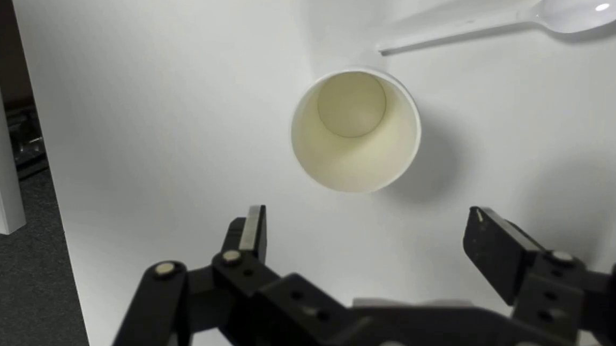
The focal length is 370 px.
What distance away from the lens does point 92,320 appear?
0.43 m

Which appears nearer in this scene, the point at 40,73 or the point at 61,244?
the point at 40,73

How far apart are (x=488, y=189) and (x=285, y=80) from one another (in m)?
0.20

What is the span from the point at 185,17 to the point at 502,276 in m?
0.28

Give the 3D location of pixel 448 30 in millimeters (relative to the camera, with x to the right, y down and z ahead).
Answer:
(103, -105, 276)

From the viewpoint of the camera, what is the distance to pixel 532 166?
1.022 feet

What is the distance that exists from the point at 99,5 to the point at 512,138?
1.162 feet

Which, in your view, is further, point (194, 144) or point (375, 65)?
point (194, 144)

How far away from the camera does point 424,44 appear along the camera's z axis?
11.15 inches

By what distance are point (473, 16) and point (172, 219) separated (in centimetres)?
31.7

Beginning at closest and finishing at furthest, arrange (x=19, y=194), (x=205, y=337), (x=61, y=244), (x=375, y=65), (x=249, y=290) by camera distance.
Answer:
(x=249, y=290) < (x=375, y=65) < (x=19, y=194) < (x=205, y=337) < (x=61, y=244)

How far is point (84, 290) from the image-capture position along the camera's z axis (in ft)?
1.36

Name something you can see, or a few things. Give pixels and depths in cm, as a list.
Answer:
- upright paper cup [356,131]: 31.3 cm

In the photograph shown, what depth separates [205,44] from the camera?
0.977ft

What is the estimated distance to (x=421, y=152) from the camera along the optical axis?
31.6cm

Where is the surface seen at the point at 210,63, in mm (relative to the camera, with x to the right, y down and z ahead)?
(-82, -91, 303)

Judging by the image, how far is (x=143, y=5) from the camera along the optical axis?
0.29 metres

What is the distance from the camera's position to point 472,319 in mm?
85
